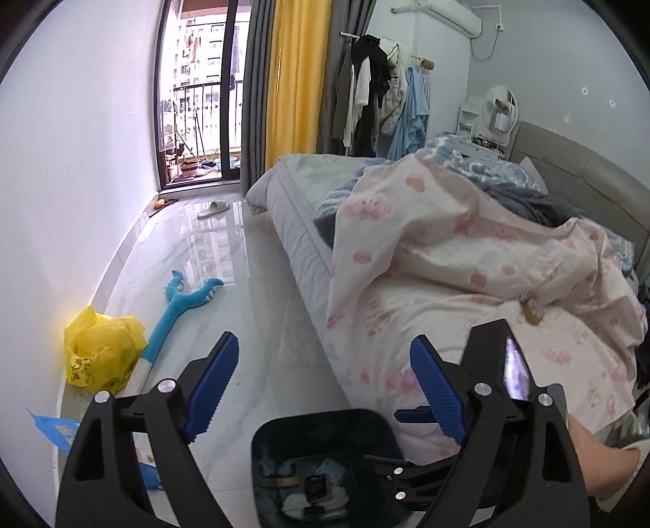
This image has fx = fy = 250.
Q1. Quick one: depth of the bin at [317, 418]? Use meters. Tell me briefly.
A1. In this image, the depth of the bin at [317, 418] is roughly 0.345 meters.

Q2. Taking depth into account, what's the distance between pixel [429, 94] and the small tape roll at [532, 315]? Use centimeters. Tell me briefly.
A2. Going straight from pixel [429, 94] to the small tape roll at [532, 315] covers 210.1 centimeters.

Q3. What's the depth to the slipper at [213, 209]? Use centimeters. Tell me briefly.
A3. Looking through the camera, the slipper at [213, 209] is about 154.1 centimeters away.

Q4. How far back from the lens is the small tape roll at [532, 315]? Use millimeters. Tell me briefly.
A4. From the viewpoint of this photo, the small tape roll at [532, 315] is 304 millimeters away.

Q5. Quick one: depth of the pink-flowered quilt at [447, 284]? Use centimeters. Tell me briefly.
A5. Seen from the camera, the pink-flowered quilt at [447, 284] lies at a depth of 36.4 centimeters.

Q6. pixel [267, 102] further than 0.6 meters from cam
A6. Yes.

